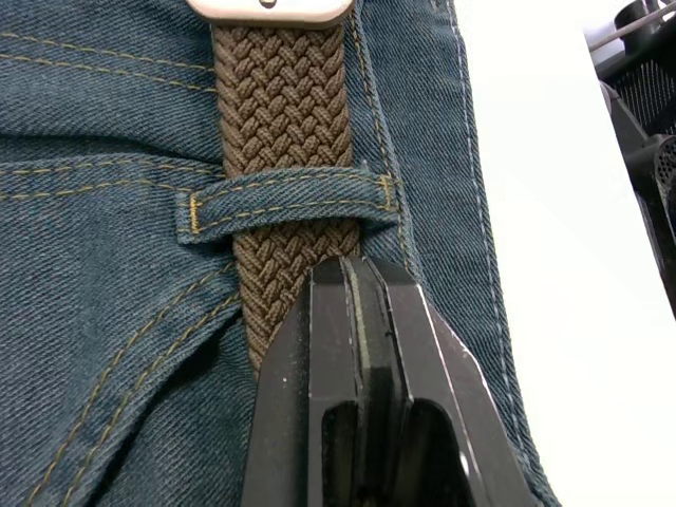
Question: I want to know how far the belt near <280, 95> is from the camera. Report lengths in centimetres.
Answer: 9.4

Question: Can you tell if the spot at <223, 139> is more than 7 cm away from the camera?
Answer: yes

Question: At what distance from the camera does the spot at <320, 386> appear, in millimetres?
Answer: 57

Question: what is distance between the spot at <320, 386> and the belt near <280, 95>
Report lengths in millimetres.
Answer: 66

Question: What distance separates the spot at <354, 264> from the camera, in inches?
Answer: 3.4

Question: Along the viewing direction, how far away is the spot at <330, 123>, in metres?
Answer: 0.096

